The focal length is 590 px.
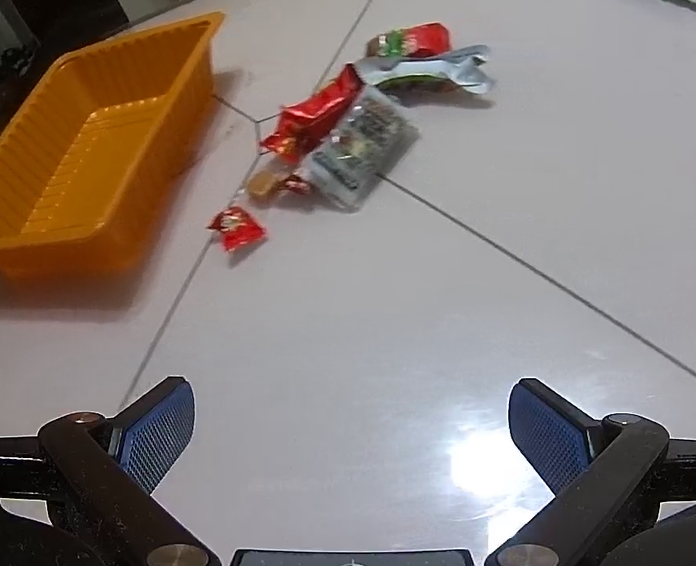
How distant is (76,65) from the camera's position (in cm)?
56.0

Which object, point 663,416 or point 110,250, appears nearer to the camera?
point 663,416

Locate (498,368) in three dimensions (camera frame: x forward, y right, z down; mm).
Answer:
(305, 79, 45)

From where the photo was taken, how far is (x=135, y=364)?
37.5 centimetres

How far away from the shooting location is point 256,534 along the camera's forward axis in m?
0.287

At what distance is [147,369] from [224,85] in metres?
0.305

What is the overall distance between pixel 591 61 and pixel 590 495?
1.444 feet

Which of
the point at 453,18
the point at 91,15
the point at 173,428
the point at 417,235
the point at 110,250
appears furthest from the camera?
the point at 91,15

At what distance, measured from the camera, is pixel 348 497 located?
287 millimetres

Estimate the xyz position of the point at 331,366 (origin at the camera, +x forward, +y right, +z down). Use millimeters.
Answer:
(334, -9, 47)

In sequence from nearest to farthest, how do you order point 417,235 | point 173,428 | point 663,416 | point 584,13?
point 173,428, point 663,416, point 417,235, point 584,13

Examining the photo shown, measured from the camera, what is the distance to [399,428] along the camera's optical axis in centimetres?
30.1

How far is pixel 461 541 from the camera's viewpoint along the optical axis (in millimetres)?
258

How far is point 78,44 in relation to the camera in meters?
2.685

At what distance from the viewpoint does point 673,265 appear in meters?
0.305

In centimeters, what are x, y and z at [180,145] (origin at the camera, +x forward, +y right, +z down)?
(48.1, -14.2, -11.5)

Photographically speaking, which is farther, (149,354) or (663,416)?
(149,354)

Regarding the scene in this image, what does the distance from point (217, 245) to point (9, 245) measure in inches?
6.18

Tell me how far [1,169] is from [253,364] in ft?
1.110

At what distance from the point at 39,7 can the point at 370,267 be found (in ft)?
10.970

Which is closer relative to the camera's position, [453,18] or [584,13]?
[584,13]

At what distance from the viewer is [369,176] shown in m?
0.399

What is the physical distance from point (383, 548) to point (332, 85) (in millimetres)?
318
